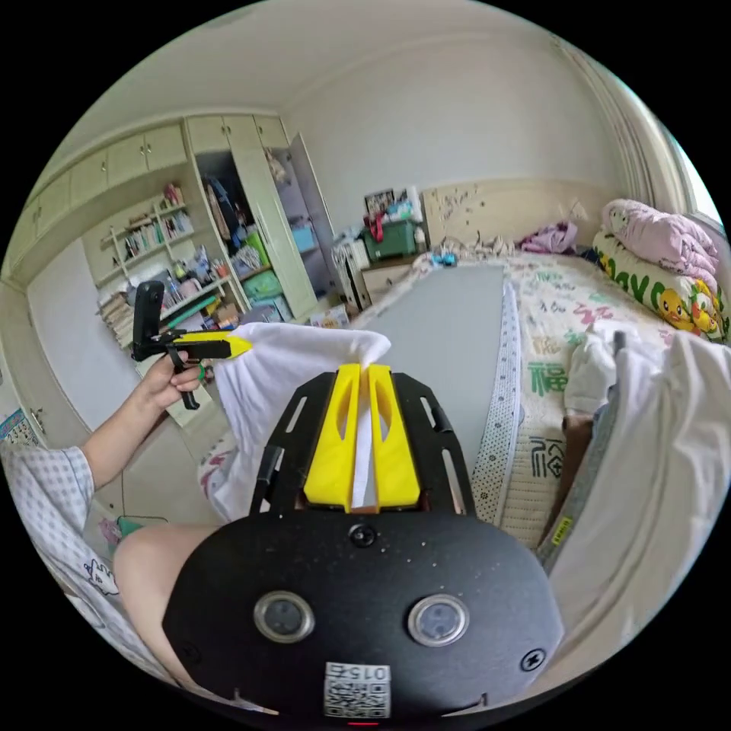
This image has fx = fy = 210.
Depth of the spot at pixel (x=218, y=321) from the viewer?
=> 1.81 metres
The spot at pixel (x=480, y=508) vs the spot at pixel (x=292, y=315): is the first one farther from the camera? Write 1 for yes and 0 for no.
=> 0
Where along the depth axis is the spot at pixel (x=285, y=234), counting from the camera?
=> 2.04 metres
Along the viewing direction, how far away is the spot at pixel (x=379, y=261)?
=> 1.91 metres
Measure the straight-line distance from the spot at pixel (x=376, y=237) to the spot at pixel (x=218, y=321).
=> 1.74 metres
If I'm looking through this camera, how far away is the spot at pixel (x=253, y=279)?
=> 1.94 metres
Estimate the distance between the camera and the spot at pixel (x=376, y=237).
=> 1.76 metres
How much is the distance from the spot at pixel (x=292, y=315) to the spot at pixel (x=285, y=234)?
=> 0.95 metres
